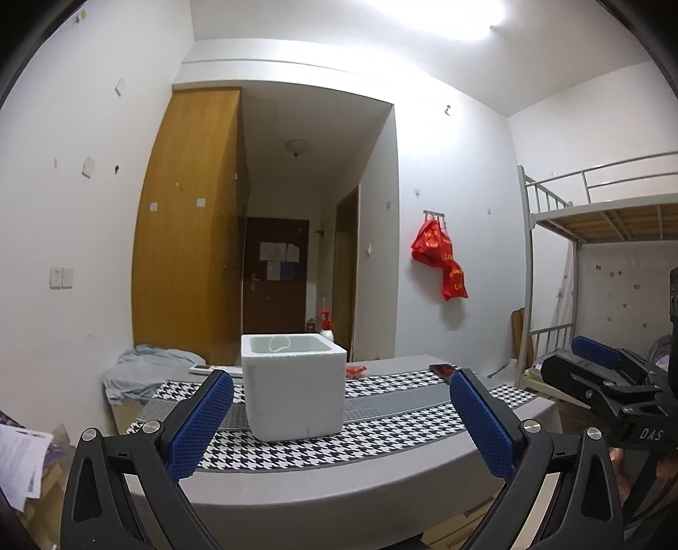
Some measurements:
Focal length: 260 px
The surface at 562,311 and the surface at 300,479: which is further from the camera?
the surface at 562,311
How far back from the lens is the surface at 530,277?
roughly 1.3 m
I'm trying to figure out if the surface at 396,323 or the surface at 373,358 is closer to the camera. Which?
the surface at 396,323
